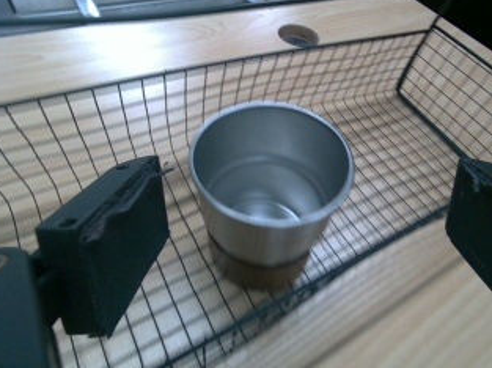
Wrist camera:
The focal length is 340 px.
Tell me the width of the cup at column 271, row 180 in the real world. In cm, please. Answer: 7.5 cm
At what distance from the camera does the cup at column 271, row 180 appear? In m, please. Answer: 0.207 m
